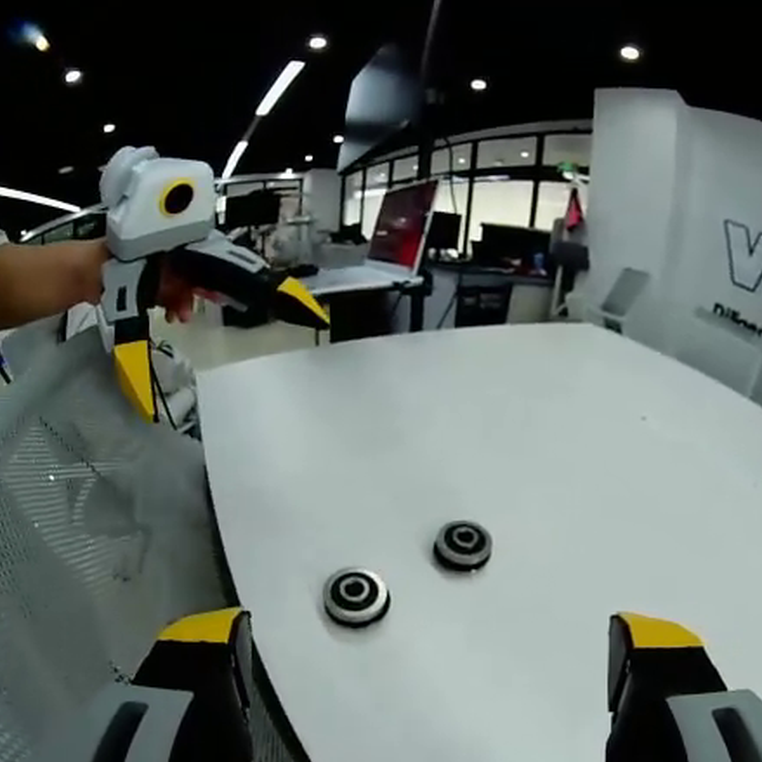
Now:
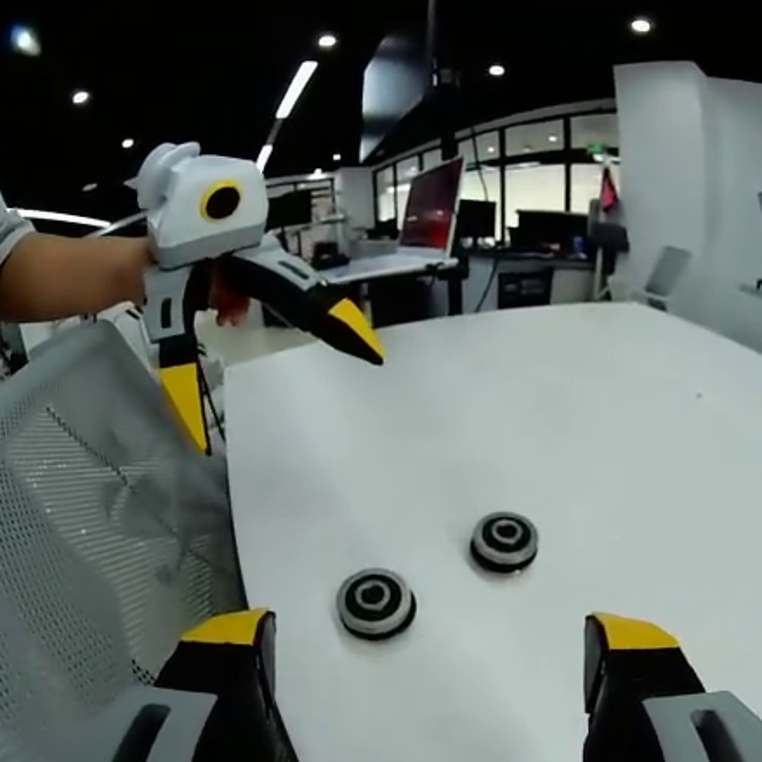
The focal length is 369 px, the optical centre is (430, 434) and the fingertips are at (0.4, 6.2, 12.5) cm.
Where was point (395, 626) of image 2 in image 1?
[373, 616]
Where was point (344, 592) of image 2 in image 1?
[330, 586]
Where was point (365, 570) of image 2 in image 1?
[346, 568]
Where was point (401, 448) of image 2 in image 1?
[367, 459]
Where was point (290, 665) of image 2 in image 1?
[282, 651]
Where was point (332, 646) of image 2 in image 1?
[318, 632]
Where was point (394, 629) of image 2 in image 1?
[372, 619]
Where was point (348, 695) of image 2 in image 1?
[335, 676]
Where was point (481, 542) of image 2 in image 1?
[443, 545]
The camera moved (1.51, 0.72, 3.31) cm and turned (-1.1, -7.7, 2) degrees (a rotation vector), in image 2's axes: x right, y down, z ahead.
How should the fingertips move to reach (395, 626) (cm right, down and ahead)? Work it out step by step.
In image 1: (373, 616)
Lens distortion: large, but it mostly cancels out here
With the camera's turn undone = (373, 616) rotated by (1.1, 7.7, -2) degrees = (429, 606)
Shift in x = 429 - 395 = 34 px
Pixels from centre = 429 - 430 = -1 px
Depth = (focal length · move right - pixels from centre · move ahead) / shift = (369 · 1.51 - (-1) · 3.31) / 34 = (557.19 - (-3.31)) / 34 = 560.5 / 34 = 16.5 cm
Right of the camera ≈ -1.8 cm
Down from the camera ≈ 9.5 cm
From the fingertips = (right, down, depth) - fingertips = (-1.8, 9.5, 16.5) - (0.4, 6.2, 12.5) = (-2.2, 3.3, 4.0) cm
Between the fingers? no
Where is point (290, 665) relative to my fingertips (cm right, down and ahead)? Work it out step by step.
In image 1: (282, 651)
Lens distortion: large, but it mostly cancels out here
With the camera's turn undone = (282, 651) rotated by (1.1, 7.7, -2) degrees = (345, 637)
Shift in x = 345 - 290 = 55 px
Pixels from centre = 345 - 430 = -85 px
Depth = (focal length · move right - pixels from centre · move ahead) / shift = (369 · 1.51 - (-85) · 3.31) / 55 = (557.19 - (-281.35)) / 55 = 838.54 / 55 = 15.2 cm
Right of the camera ≈ -7.2 cm
Down from the camera ≈ 11.8 cm
From the fingertips = (right, down, depth) - fingertips = (-7.2, 11.8, 15.2) - (0.4, 6.2, 12.5) = (-7.6, 5.6, 2.7) cm
Between the fingers? no
